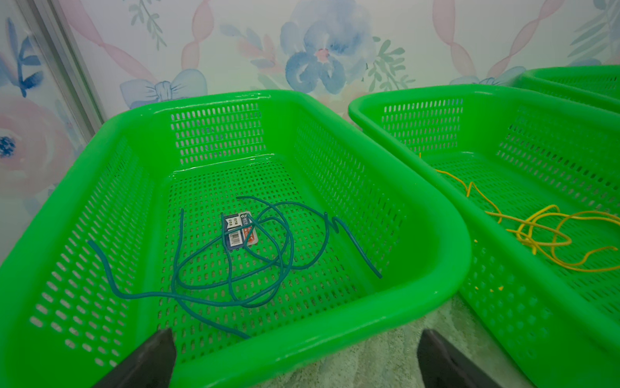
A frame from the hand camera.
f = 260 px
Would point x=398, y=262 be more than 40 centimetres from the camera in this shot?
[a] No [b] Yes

a

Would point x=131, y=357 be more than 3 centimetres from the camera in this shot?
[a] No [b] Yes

b

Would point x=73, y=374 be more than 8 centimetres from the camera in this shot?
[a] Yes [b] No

a

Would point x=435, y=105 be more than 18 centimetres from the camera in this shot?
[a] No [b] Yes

b

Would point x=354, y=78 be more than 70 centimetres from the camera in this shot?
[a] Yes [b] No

b

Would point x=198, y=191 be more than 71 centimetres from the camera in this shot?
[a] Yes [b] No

b

